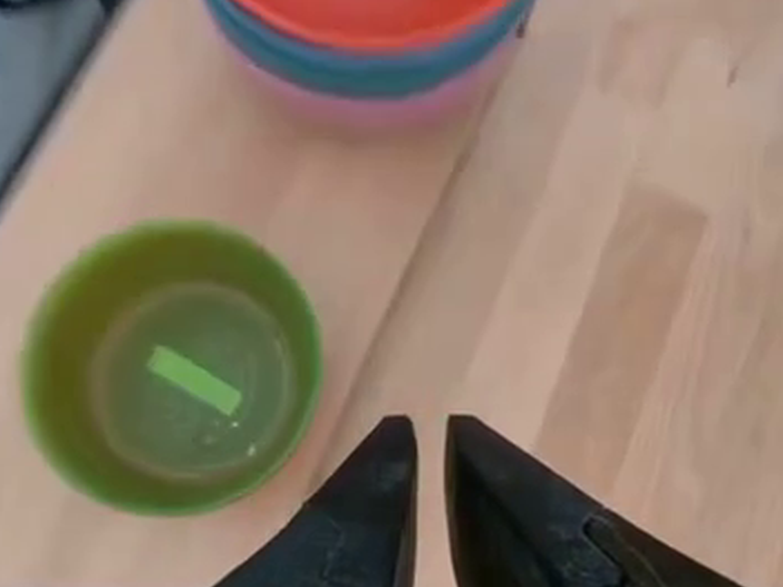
- Would you say the green bowl at (172, 369) is left or right of the gripper?
= left
- tcp to the green bowl at (172, 369) along the approach axis, how far
Give it in centimetres.
= 20.6
